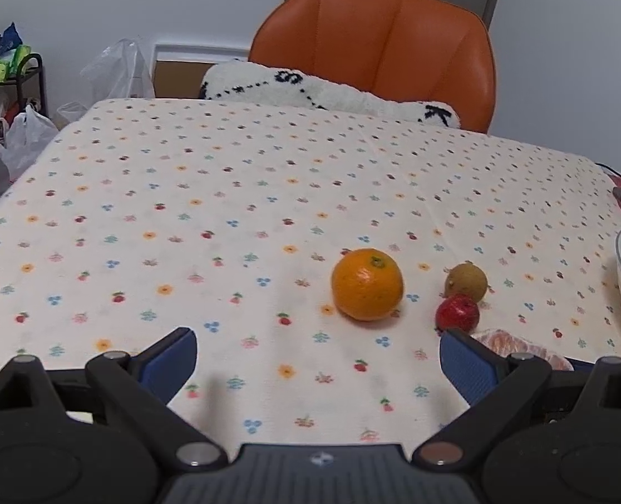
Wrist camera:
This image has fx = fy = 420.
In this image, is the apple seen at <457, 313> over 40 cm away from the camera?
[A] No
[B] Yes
A
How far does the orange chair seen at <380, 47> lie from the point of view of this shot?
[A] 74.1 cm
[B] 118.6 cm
A
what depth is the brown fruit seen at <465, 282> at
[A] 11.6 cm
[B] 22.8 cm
B
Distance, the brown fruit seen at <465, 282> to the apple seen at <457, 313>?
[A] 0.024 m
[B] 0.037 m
A
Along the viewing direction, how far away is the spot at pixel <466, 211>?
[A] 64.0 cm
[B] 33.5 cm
B
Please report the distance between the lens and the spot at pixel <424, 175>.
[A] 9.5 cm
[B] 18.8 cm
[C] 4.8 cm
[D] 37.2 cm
D
